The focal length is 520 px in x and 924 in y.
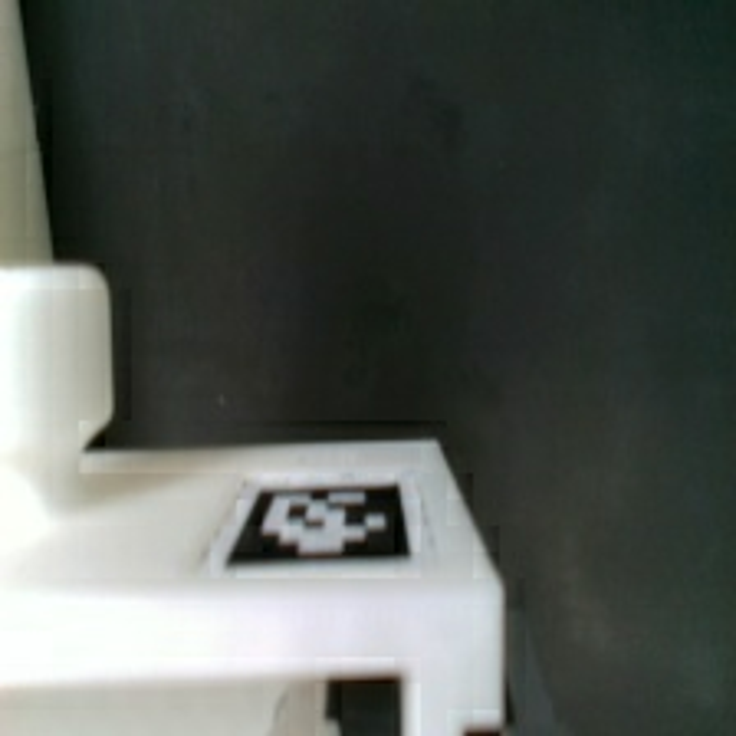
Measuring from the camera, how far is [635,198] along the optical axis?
11.3 centimetres

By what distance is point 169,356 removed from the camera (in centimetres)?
15.0

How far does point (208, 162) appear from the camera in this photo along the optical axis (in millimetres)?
135

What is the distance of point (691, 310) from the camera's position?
0.116 metres

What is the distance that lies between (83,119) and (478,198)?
0.106 metres

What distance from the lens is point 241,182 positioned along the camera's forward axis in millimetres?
134

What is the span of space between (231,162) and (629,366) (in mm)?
101

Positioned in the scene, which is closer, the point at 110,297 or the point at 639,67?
the point at 639,67

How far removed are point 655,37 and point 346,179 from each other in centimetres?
6.9

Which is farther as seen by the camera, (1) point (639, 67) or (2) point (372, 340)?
(2) point (372, 340)

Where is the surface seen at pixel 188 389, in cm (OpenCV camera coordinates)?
(-5.3, 0.4, 15.1)

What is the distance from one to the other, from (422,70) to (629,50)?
0.141 feet

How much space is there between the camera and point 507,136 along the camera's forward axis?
0.383ft

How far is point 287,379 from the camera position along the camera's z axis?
143mm

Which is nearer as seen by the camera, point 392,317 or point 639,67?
point 639,67

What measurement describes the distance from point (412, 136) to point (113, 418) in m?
0.104

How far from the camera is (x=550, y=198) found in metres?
0.117

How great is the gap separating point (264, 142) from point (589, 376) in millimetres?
85

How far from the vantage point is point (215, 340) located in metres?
0.145

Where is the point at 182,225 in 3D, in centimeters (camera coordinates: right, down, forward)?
(-5.1, -2.1, 14.0)

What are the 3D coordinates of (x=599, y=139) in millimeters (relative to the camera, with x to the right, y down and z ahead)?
(49, -27, 113)
